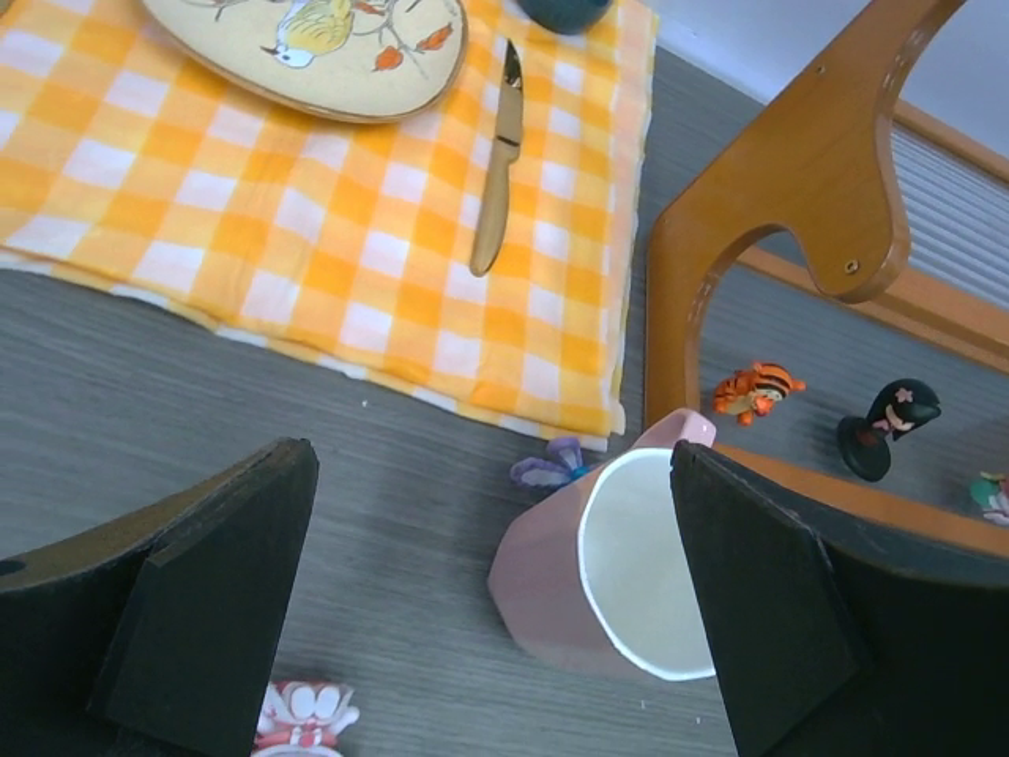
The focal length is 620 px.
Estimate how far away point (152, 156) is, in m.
0.313
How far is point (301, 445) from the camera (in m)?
0.143
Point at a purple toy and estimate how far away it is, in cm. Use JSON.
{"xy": [552, 466], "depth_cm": 31.7}
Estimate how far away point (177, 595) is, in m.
0.086
